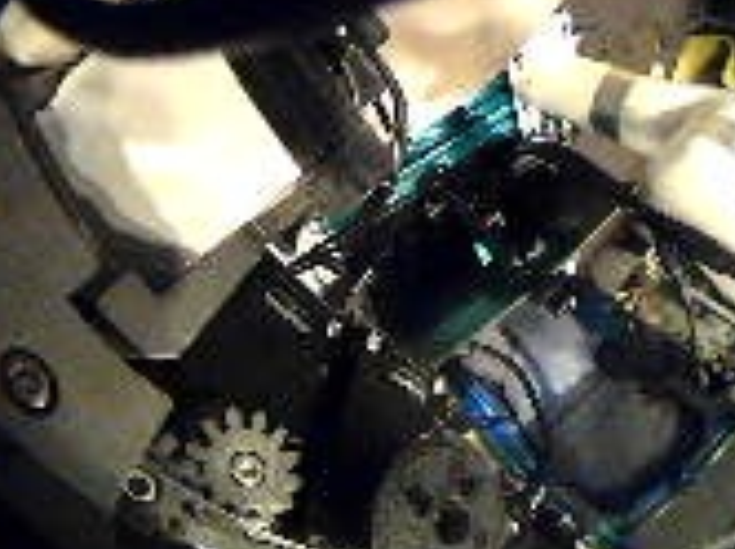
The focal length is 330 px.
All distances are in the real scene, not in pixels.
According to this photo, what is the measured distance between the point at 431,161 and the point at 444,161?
2.3 centimetres

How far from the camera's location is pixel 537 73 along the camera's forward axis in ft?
1.159

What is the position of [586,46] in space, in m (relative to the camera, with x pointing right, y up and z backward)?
(1.061, 0.979, -1.115)

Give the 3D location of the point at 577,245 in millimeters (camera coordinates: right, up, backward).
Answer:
(234, 12, -353)

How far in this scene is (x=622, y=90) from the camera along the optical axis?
10.59 inches

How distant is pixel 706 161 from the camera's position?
19.8cm

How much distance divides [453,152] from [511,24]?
201 mm

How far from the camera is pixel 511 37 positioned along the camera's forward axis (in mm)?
274

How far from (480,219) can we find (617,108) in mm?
209

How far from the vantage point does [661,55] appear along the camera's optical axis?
4.434ft

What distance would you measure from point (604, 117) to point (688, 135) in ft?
0.374

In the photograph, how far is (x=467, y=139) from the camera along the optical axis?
0.430 meters

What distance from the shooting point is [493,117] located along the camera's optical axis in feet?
1.370

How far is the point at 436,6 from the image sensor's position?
0.750ft

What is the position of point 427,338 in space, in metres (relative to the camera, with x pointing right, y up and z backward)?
(0.064, -0.075, -0.410)

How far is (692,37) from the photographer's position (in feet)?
4.197
